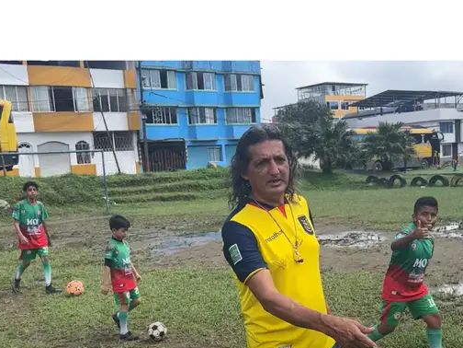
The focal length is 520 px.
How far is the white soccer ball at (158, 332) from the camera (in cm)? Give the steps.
Edges: (147, 331), (167, 331)
Real size ≈ 16.5 cm
Size in pixels = 167 - 147 = 20 px
Depth = focal length × real size / size in pixels = 520 × 16.5 / 20 = 429.0 cm
